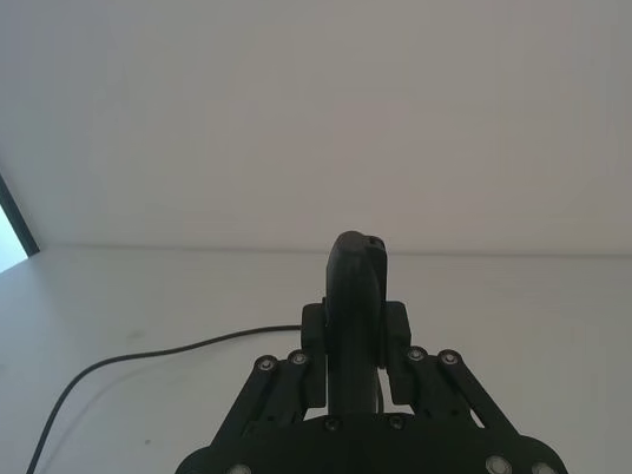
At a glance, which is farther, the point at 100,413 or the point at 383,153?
the point at 383,153

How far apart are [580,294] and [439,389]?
1.249 feet

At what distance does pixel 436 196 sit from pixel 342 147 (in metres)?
0.126

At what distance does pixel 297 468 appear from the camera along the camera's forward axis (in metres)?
0.102

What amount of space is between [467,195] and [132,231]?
0.502 m

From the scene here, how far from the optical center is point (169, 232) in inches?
27.81

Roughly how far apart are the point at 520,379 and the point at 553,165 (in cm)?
24.3

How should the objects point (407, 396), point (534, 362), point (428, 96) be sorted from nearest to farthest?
point (407, 396) → point (534, 362) → point (428, 96)

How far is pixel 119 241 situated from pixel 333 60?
46.0 centimetres

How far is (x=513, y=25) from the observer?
422 millimetres

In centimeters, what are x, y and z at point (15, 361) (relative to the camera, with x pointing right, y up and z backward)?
(-31.8, -13.2, -50.2)

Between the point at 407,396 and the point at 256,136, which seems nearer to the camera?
the point at 407,396

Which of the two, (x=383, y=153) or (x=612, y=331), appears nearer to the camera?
(x=612, y=331)

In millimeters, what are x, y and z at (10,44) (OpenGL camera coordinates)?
(-397, 251, -610)

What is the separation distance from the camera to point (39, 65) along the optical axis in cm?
61.4

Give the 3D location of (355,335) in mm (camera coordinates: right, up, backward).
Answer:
(13, -33, -155)

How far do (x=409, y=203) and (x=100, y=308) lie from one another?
0.396m

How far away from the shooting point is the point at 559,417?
12.84 inches

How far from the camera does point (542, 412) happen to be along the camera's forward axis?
1.093ft

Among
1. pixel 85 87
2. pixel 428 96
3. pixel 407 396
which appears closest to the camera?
pixel 407 396

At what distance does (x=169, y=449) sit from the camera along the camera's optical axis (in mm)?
367

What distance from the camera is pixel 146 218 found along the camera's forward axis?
70.5 cm

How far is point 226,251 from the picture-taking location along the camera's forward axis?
0.643 meters
